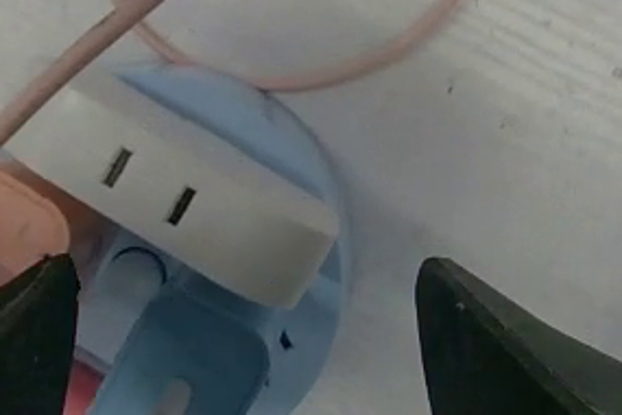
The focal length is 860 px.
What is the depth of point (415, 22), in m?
0.215
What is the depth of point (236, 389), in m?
0.164
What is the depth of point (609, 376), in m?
0.091
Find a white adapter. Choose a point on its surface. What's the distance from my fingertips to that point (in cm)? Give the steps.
Where the fingertips would meet: pixel (245, 279), depth ≈ 14.9 cm
White adapter: pixel (145, 167), depth ≈ 14.5 cm
Ahead = object depth − fingertip depth = 14.5 − 14.9 = -0.4 cm
Right of the fingertips ≈ -1.7 cm
Down from the fingertips ≈ -1.9 cm
Distance = √(ahead² + right² + down²) = √((-0.4)² + (-1.7)² + (-1.9)²) = 2.6 cm
